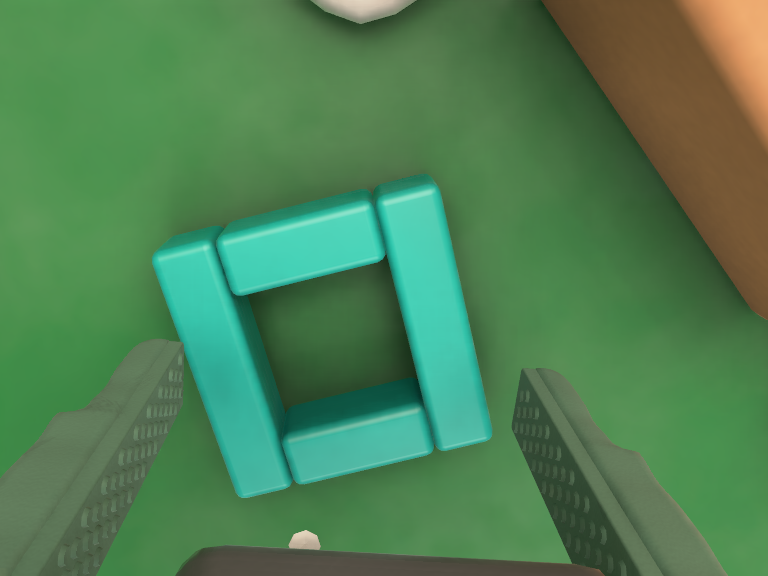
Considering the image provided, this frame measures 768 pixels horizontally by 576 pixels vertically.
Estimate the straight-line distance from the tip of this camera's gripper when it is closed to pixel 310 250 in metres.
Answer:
0.04

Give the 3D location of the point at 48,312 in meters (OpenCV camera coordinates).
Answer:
(-0.102, 0.007, 0.207)

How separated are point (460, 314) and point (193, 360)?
0.248 ft

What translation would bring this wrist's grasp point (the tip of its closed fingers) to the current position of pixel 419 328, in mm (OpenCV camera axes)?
(18, -13, 23)

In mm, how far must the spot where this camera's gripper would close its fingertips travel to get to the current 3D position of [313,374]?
53

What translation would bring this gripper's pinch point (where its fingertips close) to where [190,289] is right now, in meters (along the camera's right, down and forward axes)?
(-0.045, -0.024, 0.017)

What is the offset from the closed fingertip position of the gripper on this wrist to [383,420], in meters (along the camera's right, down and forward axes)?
(0.007, 0.015, 0.032)

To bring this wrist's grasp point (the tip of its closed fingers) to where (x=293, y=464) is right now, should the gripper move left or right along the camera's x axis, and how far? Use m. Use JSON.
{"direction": "left", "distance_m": 0.019}

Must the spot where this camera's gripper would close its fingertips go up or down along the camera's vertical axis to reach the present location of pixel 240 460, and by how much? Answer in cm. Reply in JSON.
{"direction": "down", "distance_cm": 2.7}

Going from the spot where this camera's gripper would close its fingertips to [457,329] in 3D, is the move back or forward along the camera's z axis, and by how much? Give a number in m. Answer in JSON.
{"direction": "forward", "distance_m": 0.024}

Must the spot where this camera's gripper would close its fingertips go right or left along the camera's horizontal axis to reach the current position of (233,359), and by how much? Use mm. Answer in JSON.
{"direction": "left", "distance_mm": 34}

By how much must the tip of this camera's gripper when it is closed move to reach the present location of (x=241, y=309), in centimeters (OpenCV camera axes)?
(-3.3, -1.8, 2.7)

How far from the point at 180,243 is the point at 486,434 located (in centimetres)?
10.3

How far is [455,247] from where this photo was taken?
0.21 metres

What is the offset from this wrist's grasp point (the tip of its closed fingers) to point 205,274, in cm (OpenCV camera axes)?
(-4.0, -2.8, 1.6)

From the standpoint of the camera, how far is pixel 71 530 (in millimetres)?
97

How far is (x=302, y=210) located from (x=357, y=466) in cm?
7.7

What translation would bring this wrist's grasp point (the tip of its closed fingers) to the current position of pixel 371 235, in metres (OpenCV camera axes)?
(0.004, -0.038, 0.015)

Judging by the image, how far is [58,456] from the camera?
4.32 inches

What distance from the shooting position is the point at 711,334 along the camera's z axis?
0.22 m
